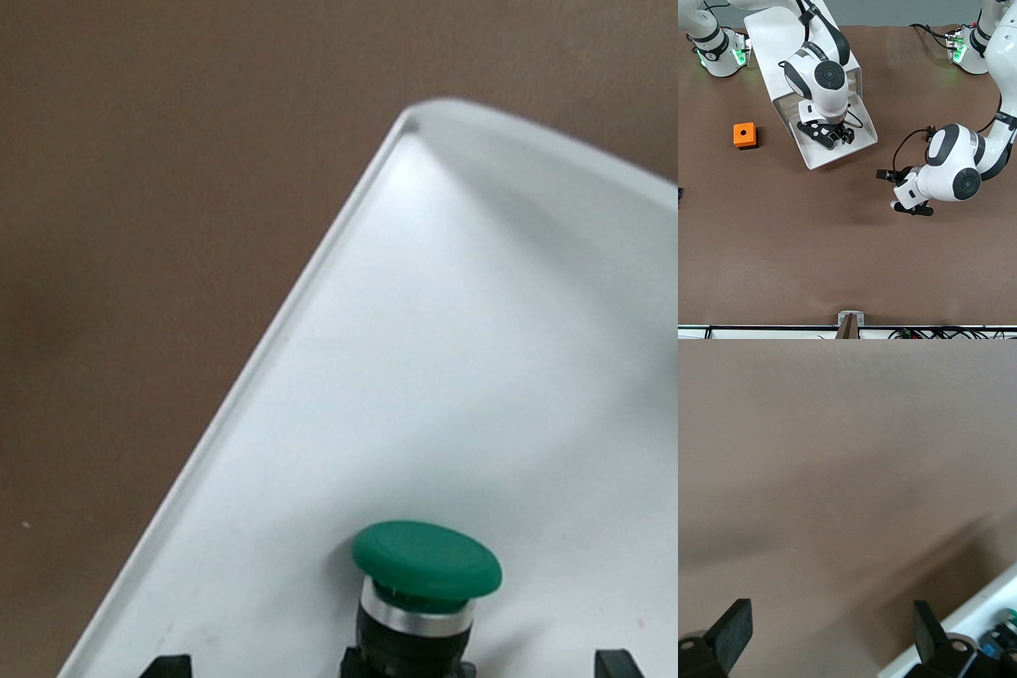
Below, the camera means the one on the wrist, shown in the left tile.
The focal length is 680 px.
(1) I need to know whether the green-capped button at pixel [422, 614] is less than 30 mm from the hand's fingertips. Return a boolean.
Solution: true
